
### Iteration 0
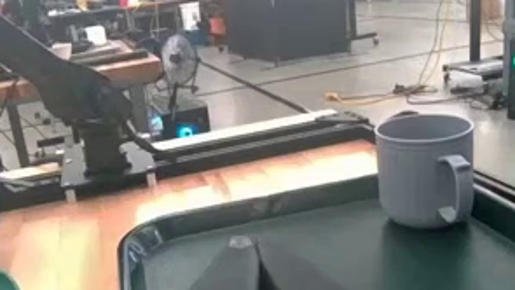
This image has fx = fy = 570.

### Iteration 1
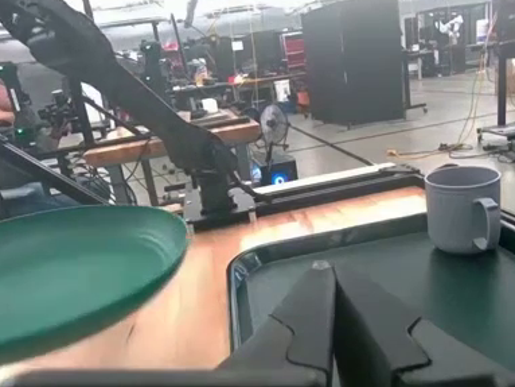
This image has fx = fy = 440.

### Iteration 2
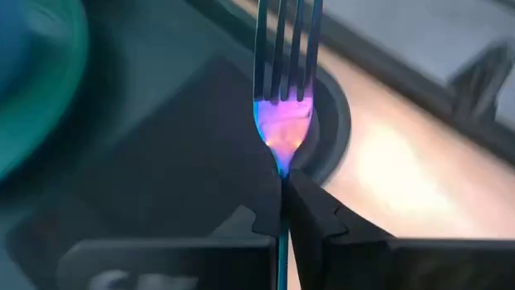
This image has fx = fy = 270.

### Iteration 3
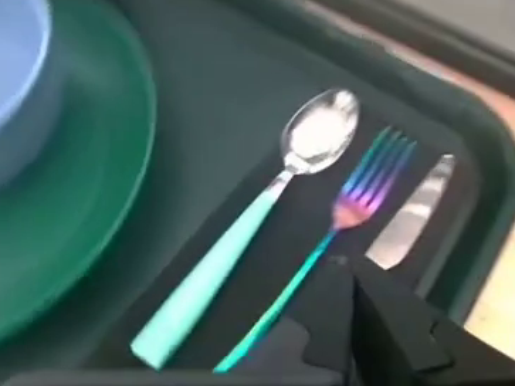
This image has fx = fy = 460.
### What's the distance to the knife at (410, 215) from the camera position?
283 mm

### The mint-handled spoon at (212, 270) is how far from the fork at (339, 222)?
85 mm

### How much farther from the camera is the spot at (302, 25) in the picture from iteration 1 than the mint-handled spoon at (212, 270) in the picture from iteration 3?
4846 mm

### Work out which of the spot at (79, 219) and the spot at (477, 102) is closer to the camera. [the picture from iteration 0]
The spot at (79, 219)

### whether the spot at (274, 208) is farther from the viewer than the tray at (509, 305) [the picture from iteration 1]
Yes

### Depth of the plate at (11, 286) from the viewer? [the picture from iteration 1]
407 mm

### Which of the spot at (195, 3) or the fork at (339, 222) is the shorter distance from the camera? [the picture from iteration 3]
The fork at (339, 222)

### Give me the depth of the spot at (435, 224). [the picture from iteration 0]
545 mm

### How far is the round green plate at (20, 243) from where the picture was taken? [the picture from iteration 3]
283 mm

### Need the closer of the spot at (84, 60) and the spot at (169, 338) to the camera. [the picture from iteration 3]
The spot at (169, 338)

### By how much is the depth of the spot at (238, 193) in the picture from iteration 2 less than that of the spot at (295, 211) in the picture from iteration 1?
560 mm

